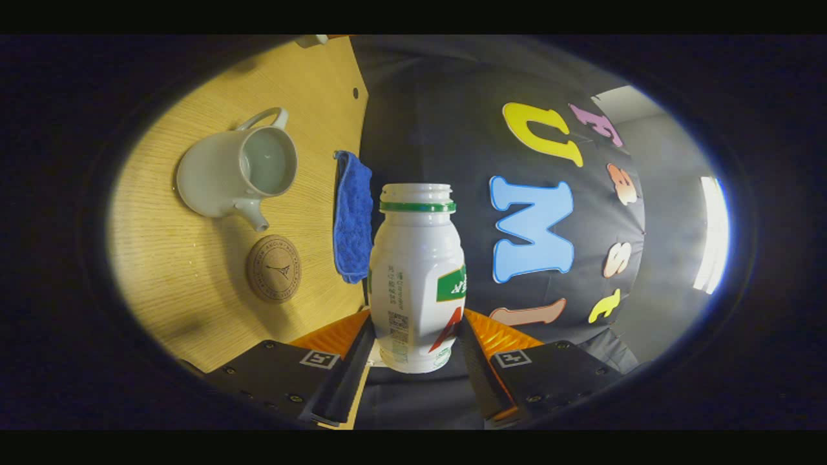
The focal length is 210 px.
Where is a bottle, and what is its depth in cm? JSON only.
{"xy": [417, 283], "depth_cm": 9.3}
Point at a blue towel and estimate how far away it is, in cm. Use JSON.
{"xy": [354, 202], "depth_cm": 34.7}
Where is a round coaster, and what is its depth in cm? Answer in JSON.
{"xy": [274, 265], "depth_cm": 16.0}
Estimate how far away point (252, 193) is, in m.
0.080
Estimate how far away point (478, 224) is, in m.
0.501
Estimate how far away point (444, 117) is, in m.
0.457
